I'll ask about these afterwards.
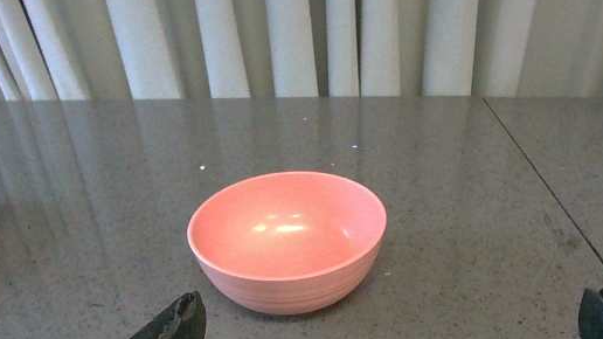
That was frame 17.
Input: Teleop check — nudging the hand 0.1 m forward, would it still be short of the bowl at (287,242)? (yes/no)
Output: yes
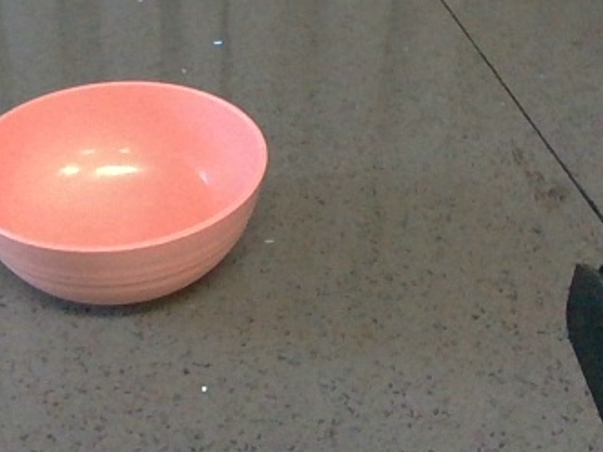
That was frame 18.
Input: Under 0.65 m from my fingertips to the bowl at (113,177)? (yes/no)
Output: yes
